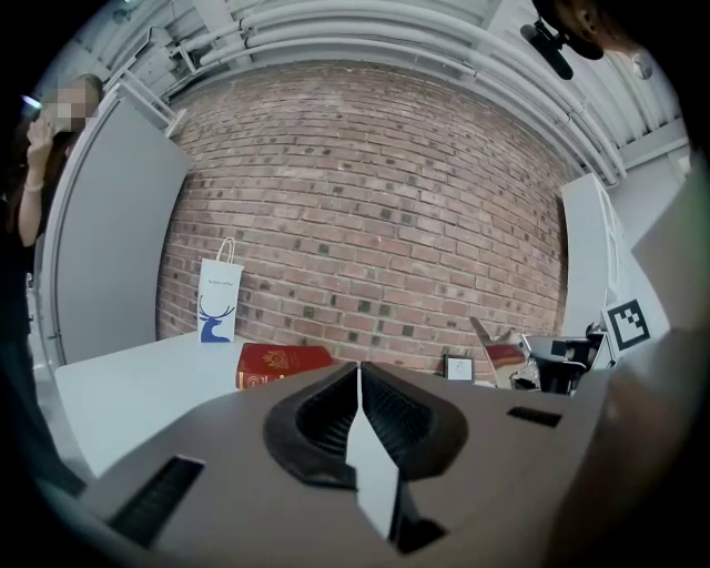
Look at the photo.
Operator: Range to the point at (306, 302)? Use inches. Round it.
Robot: 23
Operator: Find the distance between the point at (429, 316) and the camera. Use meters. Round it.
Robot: 0.59
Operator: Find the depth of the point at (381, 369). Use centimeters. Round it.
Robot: 10
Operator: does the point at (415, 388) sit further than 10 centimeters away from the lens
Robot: no
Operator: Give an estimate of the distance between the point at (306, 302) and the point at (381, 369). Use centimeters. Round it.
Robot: 52
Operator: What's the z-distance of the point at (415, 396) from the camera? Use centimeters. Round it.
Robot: 6
